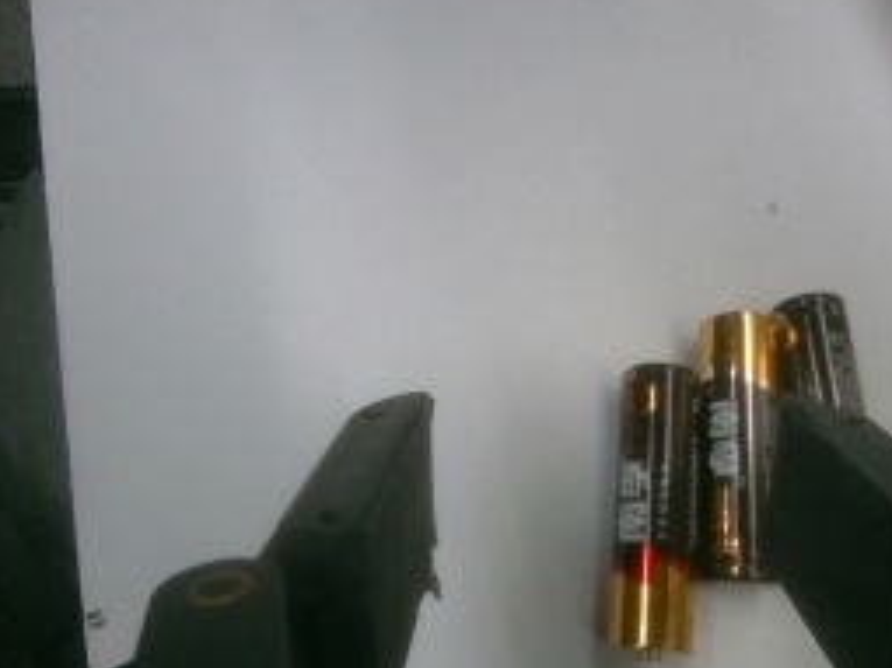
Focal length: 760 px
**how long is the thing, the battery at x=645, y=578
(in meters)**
0.050 meters or so.

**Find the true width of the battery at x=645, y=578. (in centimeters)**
I'd say 1.2 centimeters.

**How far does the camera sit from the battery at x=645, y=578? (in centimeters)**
About 12.5 centimeters from the camera.

